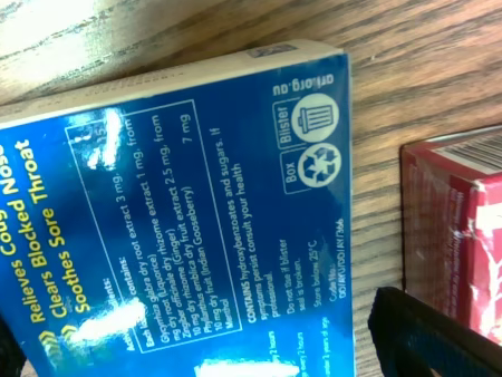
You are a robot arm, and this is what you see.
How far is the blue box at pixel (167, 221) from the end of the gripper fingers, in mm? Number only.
36

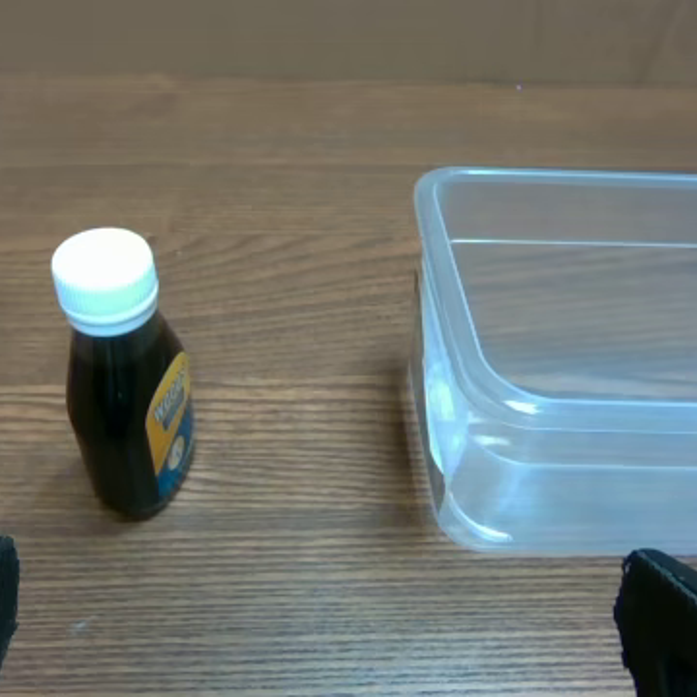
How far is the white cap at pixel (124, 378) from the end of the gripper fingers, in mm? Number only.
122

